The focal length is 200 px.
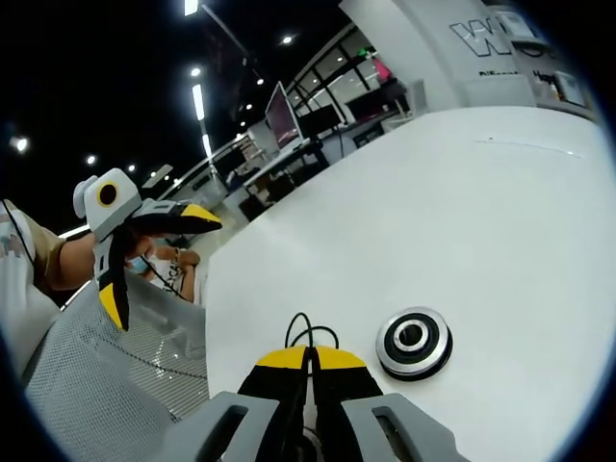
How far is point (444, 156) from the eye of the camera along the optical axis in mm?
284

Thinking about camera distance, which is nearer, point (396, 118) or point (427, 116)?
point (427, 116)

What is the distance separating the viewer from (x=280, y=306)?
0.20 metres

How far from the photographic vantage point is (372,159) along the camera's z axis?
0.47 metres

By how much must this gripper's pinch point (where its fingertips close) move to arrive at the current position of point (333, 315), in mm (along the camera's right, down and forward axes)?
(15, -4, 35)

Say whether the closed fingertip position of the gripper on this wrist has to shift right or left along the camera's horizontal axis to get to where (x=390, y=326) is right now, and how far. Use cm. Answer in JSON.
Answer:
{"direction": "right", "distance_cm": 4.2}

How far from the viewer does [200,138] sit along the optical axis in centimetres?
338.1

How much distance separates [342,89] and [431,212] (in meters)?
3.91

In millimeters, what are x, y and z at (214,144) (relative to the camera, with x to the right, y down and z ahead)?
(-2245, -2335, 3966)

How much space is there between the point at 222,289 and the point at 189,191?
4.76 m

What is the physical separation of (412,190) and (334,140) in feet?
5.94

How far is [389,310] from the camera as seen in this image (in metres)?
0.14

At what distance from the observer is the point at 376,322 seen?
0.435ft

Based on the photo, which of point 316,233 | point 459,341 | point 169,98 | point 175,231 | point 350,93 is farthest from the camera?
point 350,93

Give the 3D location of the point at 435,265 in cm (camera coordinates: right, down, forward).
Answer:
(10.0, 1.6, 14.1)

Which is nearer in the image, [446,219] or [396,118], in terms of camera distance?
[446,219]

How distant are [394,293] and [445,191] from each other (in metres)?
0.16

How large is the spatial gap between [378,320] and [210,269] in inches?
16.50

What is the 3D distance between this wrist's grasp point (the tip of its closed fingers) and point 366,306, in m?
0.05

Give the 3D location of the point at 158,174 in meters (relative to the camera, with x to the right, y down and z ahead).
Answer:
(-3.107, -1.435, 3.133)

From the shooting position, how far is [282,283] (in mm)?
236

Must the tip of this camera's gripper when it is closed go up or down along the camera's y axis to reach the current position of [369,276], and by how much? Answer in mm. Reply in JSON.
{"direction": "up", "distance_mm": 34}

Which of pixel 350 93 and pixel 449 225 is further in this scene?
pixel 350 93

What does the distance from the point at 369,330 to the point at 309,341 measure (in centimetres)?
4.8

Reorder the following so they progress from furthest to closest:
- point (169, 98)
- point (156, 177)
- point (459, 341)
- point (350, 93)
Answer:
point (156, 177), point (350, 93), point (169, 98), point (459, 341)

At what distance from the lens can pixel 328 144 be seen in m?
1.82

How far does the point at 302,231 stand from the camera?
327 mm
